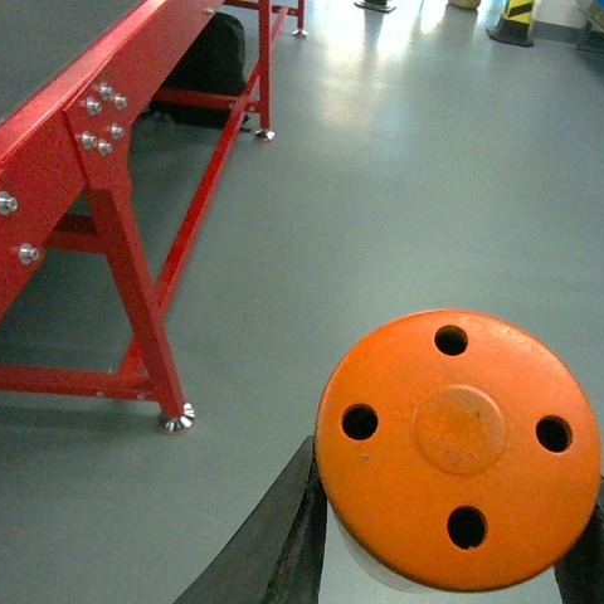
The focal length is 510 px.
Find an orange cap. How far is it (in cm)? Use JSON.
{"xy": [459, 447], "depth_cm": 7.0}
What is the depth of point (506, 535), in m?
0.068
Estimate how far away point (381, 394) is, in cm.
7.4
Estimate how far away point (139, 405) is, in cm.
116.7
